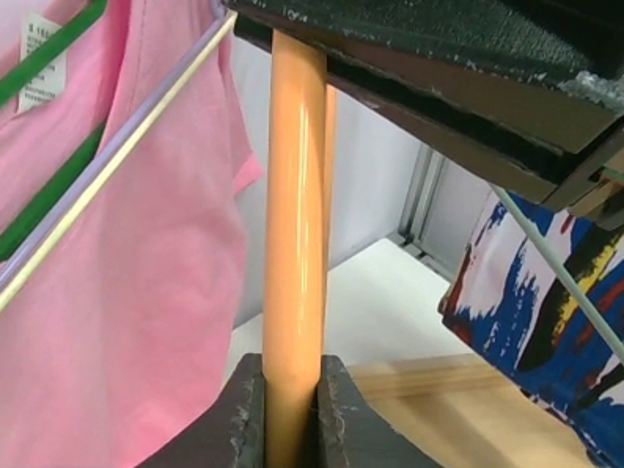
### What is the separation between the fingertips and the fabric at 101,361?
Approximately 252mm.

